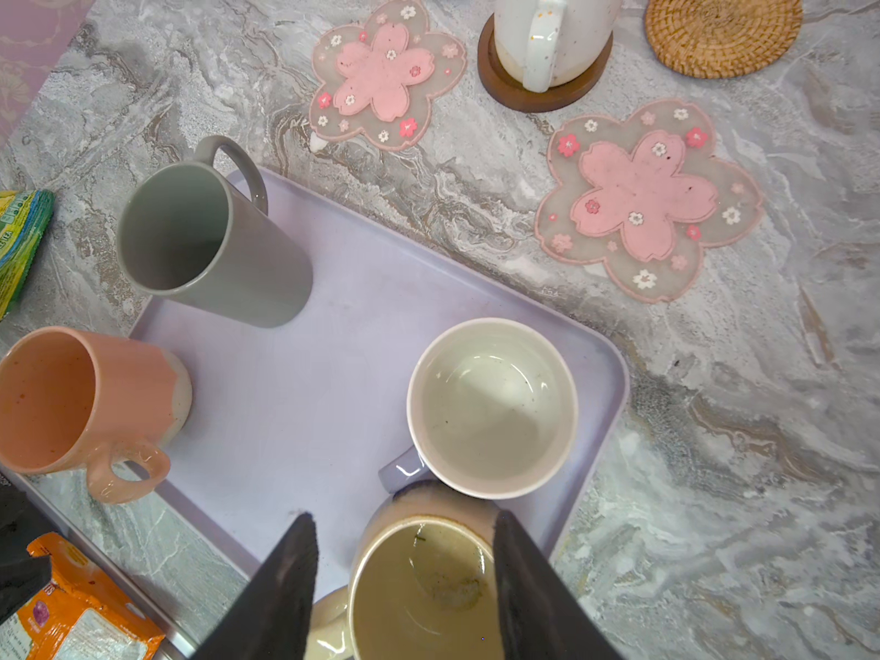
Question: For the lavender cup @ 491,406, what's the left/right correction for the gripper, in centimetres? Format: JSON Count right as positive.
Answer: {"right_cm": 6.7}

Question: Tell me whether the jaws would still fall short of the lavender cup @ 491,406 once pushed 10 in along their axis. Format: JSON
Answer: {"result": false}

